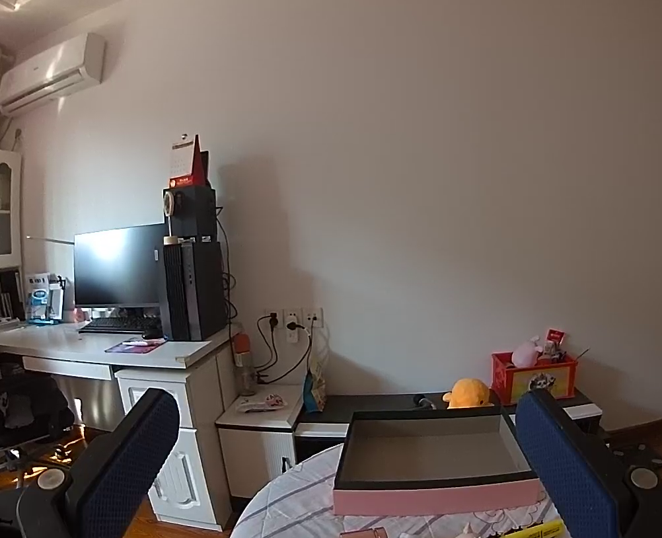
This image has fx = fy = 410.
- If I drew a straight line from the surface at (248, 527) to the surface at (456, 207), how long would it be, in m? Answer in a sentence.
- The direct distance between the surface at (248, 527) and the surface at (456, 207) works out to 1.46 meters.
- Roughly how far is the surface at (643, 385) from the surface at (403, 149) in the actual scene, in m? Reply in plain English.
- Straight-line distance, the surface at (643, 385) to the surface at (403, 149): 1.66 meters.
- camera to the surface at (248, 527) distance pls
Give it in m. Answer in a sentence.
- The surface at (248, 527) has a depth from the camera of 0.45 meters.
- Determine whether the surface at (112, 258) is positioned at a distance of less than 0.9 meters from the camera. (Y/N)
- N.
- How far would I have to move to get from the surface at (532, 328) to the surface at (112, 258) in a straight line, in m? Answer in a sentence.
- The distance separating the surface at (532, 328) and the surface at (112, 258) is roughly 1.89 meters.
- Quick one: depth of the surface at (524, 311), in m? Answer in a sentence.
- From where the picture was taken, the surface at (524, 311) is about 1.60 meters away.
